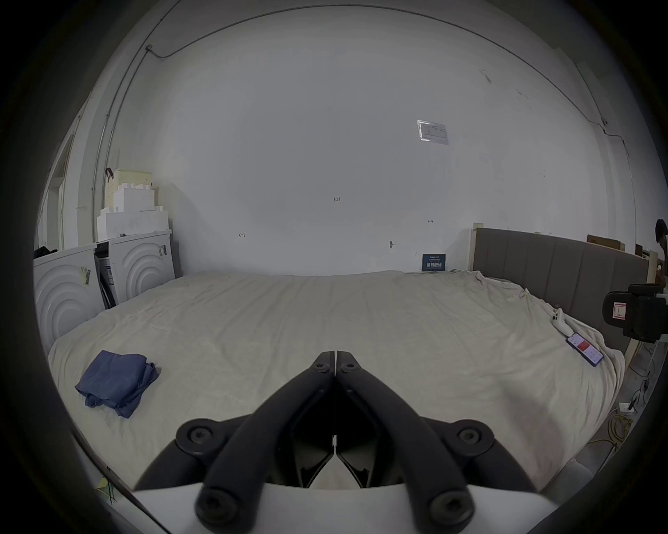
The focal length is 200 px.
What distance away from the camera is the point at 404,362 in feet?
1.318

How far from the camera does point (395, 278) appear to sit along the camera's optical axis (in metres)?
1.037

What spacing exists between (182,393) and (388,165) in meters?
1.375

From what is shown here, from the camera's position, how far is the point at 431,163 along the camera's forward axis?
42.28 inches

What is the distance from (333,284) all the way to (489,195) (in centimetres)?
129.5

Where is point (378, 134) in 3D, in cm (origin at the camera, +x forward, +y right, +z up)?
(104.7, 27.5, 84.6)

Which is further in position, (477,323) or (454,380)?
(477,323)

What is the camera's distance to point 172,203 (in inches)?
46.00

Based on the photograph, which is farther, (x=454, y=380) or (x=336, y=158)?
(x=336, y=158)

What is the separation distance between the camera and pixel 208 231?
47.88 inches

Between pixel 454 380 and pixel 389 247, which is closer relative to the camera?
pixel 454 380

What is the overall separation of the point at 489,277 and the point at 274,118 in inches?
64.85

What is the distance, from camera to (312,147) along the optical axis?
3.545 ft

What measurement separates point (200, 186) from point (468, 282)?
5.977ft

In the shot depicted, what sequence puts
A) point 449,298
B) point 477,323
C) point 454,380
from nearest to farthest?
point 454,380, point 477,323, point 449,298

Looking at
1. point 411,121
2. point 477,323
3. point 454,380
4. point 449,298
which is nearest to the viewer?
point 454,380

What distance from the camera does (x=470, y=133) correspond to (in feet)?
3.251

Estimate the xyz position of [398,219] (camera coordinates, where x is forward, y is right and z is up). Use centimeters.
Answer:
(116.7, 39.7, 29.9)

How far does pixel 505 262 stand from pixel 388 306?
0.720m

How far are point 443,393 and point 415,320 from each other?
29.8 cm

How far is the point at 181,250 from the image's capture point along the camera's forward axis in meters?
1.253

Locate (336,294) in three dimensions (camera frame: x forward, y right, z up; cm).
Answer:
(83.0, 0.7, -11.4)

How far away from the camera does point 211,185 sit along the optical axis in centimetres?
114.1
